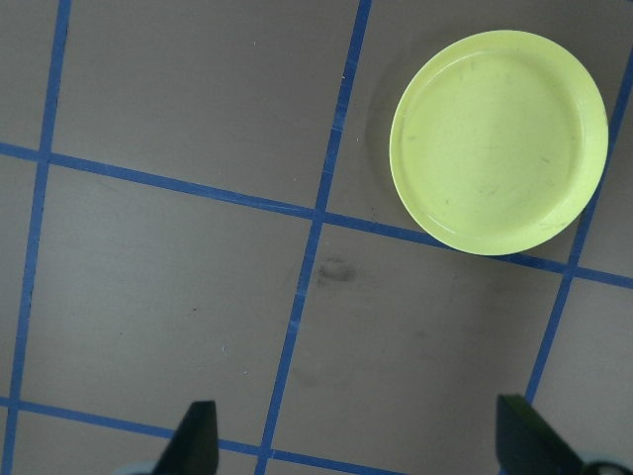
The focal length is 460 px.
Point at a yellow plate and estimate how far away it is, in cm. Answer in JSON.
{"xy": [499, 133], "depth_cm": 39.7}
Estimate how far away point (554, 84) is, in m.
0.386
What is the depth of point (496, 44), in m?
0.376
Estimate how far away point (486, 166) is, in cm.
40.1
